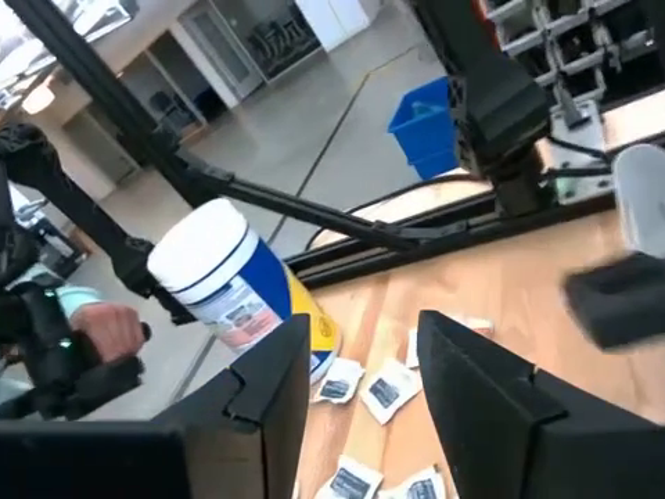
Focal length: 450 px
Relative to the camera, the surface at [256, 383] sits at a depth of 6.8 centimeters.
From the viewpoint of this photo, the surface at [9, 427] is 3.5 centimeters away.
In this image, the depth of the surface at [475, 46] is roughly 39.8 centimeters.
